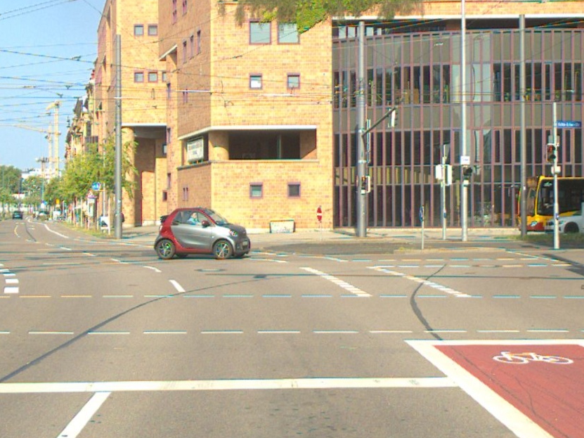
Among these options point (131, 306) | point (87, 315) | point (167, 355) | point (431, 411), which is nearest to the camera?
point (431, 411)

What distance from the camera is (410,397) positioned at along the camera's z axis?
9.15 m

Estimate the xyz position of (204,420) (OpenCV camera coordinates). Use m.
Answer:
(-0.63, 1.37, 8.10)

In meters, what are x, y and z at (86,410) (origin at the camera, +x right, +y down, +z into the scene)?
(-1.52, 1.35, 8.42)

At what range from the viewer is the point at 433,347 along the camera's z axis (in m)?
12.5

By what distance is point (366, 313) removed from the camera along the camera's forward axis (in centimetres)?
1653

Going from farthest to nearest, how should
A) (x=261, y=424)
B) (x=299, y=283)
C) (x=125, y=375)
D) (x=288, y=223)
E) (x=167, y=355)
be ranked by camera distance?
(x=288, y=223) > (x=299, y=283) > (x=167, y=355) > (x=125, y=375) > (x=261, y=424)

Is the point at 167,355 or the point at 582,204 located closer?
the point at 167,355

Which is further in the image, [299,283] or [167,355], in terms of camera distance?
[299,283]

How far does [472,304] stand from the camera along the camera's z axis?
1864cm

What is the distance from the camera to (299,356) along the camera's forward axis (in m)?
11.7

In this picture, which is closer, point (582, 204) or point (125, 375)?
point (125, 375)

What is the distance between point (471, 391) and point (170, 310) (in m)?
8.08

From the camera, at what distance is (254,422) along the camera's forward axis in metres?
8.01

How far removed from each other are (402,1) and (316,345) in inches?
2420

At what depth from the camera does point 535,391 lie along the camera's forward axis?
947cm

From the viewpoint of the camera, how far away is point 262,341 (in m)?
13.0

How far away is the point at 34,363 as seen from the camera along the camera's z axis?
437 inches

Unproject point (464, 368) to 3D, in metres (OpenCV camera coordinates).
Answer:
(1.64, 1.36, 10.87)

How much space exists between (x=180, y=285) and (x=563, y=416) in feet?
47.6

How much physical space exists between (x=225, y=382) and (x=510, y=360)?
10.8ft

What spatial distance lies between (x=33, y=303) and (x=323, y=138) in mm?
54936

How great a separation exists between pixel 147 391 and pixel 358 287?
13.0 metres
